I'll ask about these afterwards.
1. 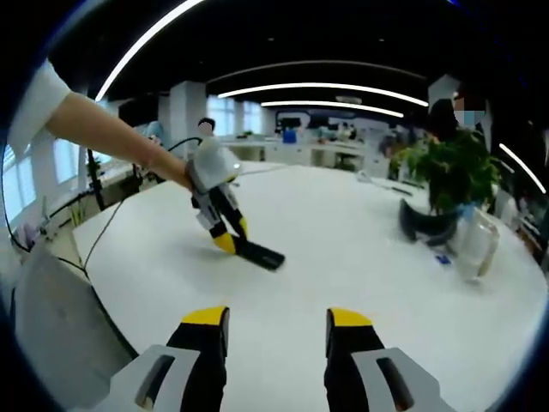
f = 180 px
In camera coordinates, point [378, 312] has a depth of 21.0 centimeters.
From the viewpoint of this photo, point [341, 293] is 25.1 centimeters away.
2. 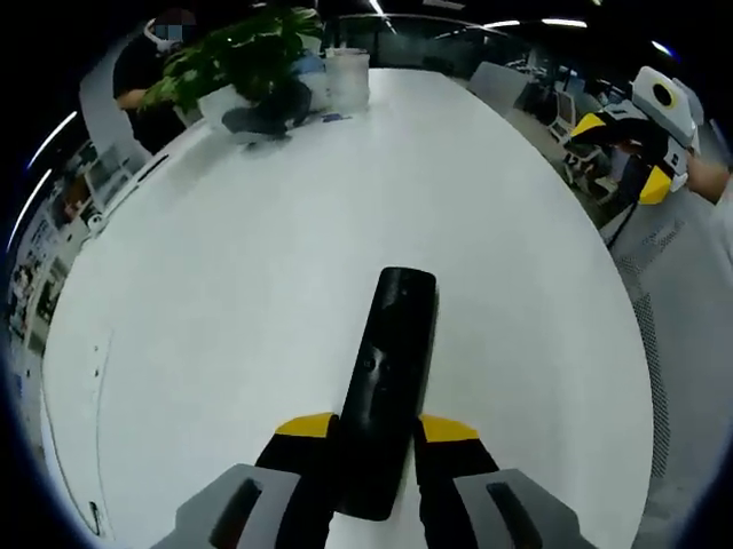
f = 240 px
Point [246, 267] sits 17.8 centimeters from the camera.
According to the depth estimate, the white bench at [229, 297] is 16.3 centimeters from the camera.
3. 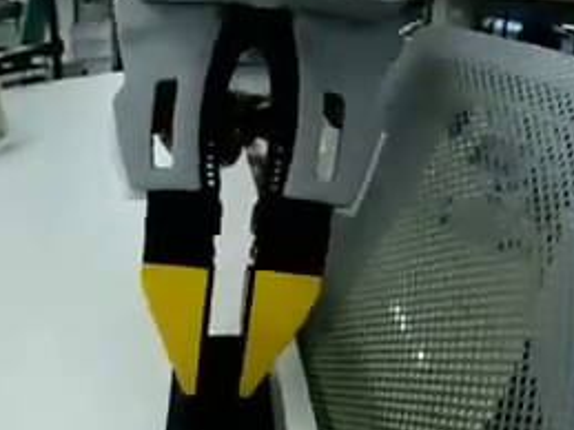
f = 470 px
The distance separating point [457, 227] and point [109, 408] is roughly 16.0 centimeters.
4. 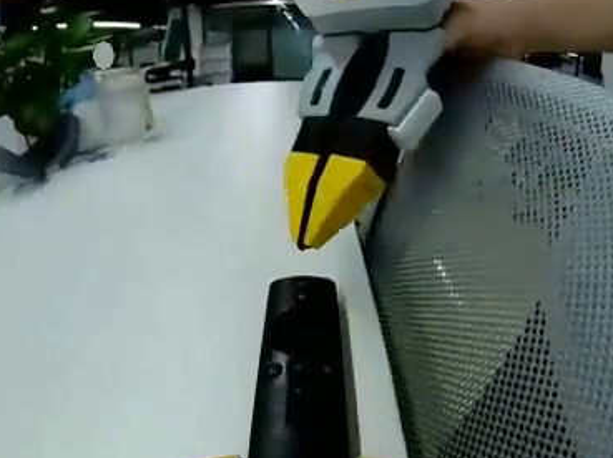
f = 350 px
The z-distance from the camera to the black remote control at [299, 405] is 11.2 centimeters.
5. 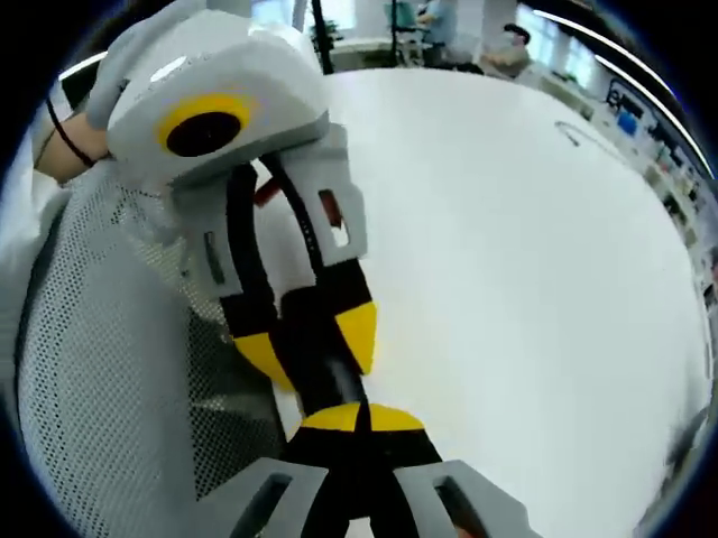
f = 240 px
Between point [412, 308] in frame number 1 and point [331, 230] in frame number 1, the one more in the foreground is point [412, 308] in frame number 1.
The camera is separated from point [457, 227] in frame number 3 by 18.8 centimeters.
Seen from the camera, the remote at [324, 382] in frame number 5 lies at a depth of 12.2 centimeters.
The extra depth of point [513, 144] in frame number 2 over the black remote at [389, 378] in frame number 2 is 19.8 centimeters.
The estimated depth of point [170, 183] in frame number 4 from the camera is 37.6 centimeters.
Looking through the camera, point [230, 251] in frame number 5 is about 9.7 centimeters away.
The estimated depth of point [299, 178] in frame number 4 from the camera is 17.6 centimeters.
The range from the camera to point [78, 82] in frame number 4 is 48.7 centimeters.
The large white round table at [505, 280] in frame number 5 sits 16.1 centimeters from the camera.
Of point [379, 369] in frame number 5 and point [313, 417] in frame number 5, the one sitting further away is point [379, 369] in frame number 5.
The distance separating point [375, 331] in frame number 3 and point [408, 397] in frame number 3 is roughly 3.6 centimeters.
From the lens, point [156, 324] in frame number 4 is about 18.4 centimeters away.
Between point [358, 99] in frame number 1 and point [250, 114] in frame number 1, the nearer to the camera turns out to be point [358, 99] in frame number 1.
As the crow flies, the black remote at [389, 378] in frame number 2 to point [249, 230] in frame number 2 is 18.6 centimeters.
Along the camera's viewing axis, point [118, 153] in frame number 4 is 51.8 centimeters out.
